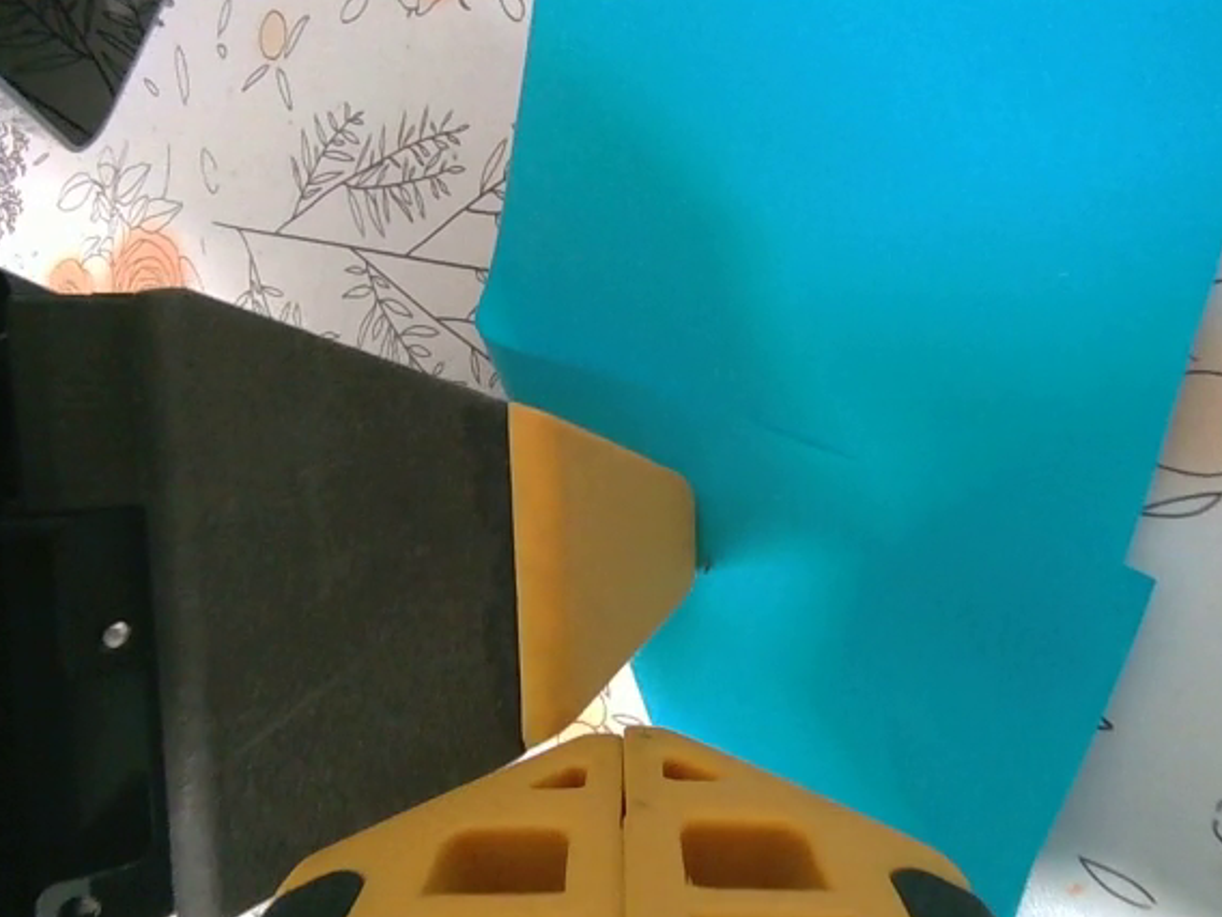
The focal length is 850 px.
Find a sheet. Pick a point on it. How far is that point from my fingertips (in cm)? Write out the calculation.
Where the fingertips would meet: at (624, 774), depth ≈ 9.4 cm
Sheet: at (896, 382), depth ≈ 10.3 cm
Forward = object depth − fingertip depth = 10.3 − 9.4 = 0.9 cm
Right of the fingertips ≈ 3.3 cm
Down from the fingertips ≈ -4.4 cm
Straight-line distance = √(forward² + right² + down²) = √(0.9² + 3.3² + (-4.4)²) = 5.6 cm
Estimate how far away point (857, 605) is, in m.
0.107
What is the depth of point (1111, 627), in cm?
9.1
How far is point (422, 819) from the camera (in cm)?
7.2
